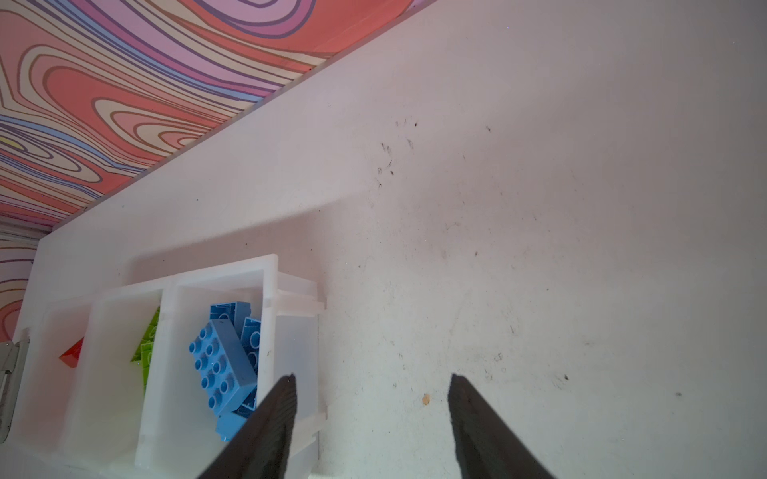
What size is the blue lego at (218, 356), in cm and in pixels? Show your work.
Actual span ~ 6.6 cm
Opposite edges: (206, 325), (238, 406)
Span in pixels = sqrt((238 - 206)**2 + (406 - 325)**2) = 87 px
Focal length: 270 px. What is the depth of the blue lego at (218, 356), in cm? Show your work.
Distance from the camera = focal length * actual span / span in pixels = 270 * 6.6 / 87 = 20.5 cm
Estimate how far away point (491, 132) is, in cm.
25.0
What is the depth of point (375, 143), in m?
0.299
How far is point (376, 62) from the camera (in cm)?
33.2
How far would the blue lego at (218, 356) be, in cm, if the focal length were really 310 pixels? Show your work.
Distance from the camera = focal length * actual span / span in pixels = 310 * 6.6 / 87 = 23.5 cm
